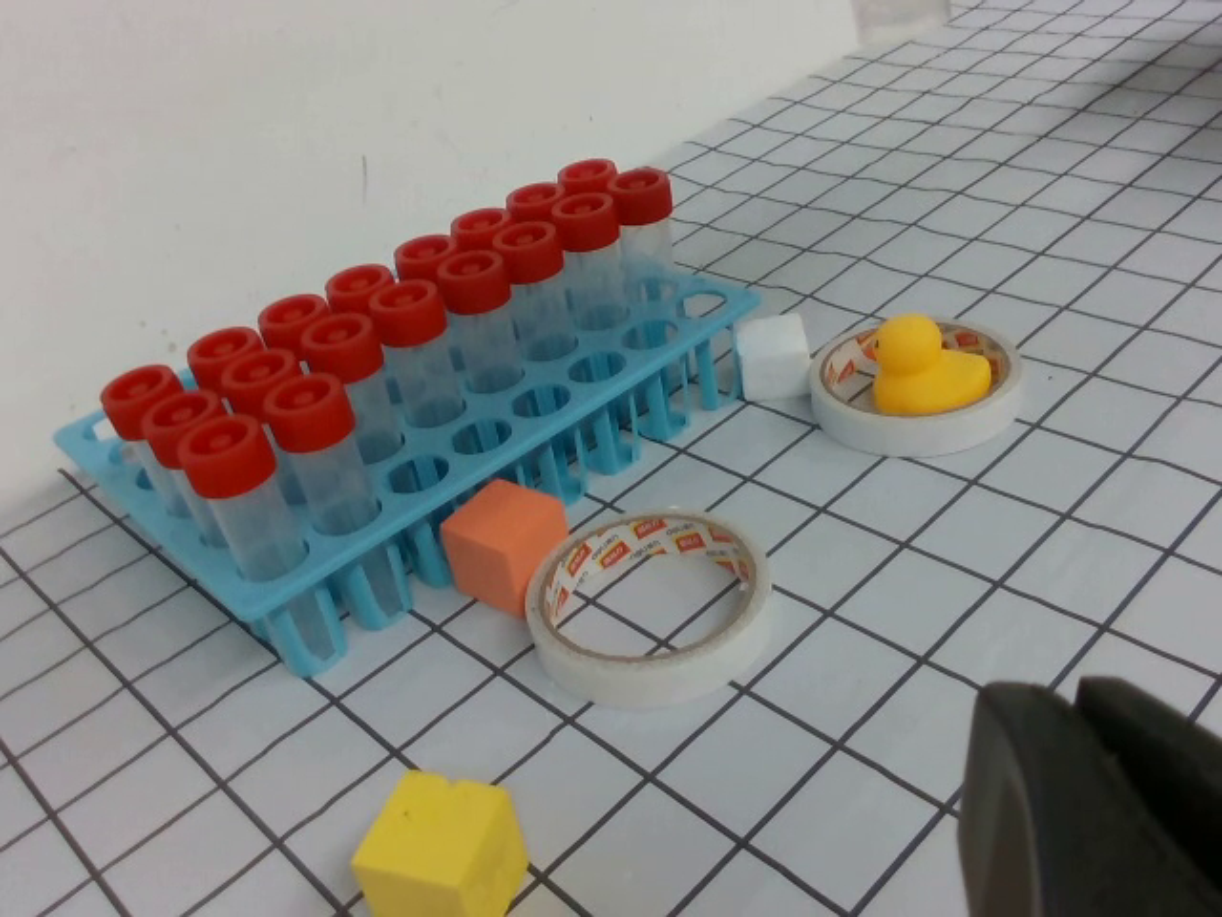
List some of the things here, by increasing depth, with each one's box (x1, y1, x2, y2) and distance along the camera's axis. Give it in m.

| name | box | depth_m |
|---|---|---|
| yellow cube | [351, 772, 529, 917] | 0.325 |
| red capped tube | [179, 415, 321, 613] | 0.384 |
| white tape roll | [527, 510, 771, 709] | 0.399 |
| red capped tube | [302, 313, 401, 464] | 0.432 |
| orange cube | [441, 480, 567, 617] | 0.441 |
| red capped tube | [187, 327, 263, 394] | 0.444 |
| red capped tube | [258, 294, 330, 359] | 0.452 |
| red capped tube | [370, 279, 464, 428] | 0.452 |
| red capped tube | [437, 250, 523, 394] | 0.467 |
| red capped tube | [325, 264, 393, 313] | 0.471 |
| blue test tube rack | [53, 273, 758, 676] | 0.482 |
| red capped tube | [493, 222, 577, 361] | 0.483 |
| red capped tube | [393, 235, 458, 283] | 0.496 |
| red capped tube | [552, 193, 628, 331] | 0.499 |
| red capped tube | [451, 208, 512, 250] | 0.503 |
| yellow rubber duck | [873, 315, 991, 416] | 0.506 |
| red capped tube | [607, 168, 674, 302] | 0.515 |
| white cube | [735, 315, 811, 401] | 0.543 |
| red capped tube | [558, 159, 617, 195] | 0.545 |
| white tape roll | [810, 319, 1023, 457] | 0.549 |

